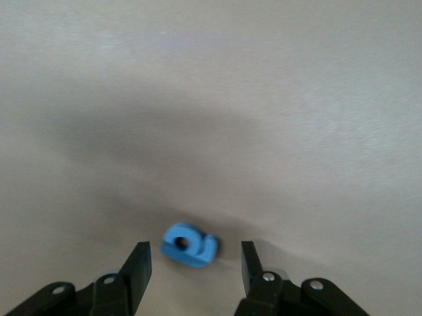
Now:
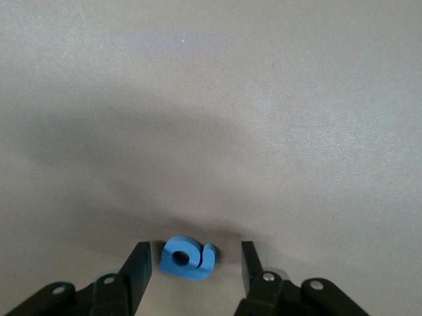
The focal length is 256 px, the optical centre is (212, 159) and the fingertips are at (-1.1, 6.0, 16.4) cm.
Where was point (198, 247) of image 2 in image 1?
[201, 235]
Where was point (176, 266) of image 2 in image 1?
[178, 251]
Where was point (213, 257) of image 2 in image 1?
[215, 246]
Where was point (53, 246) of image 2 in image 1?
[64, 238]
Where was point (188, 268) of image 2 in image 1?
[189, 254]
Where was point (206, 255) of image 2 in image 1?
[209, 244]
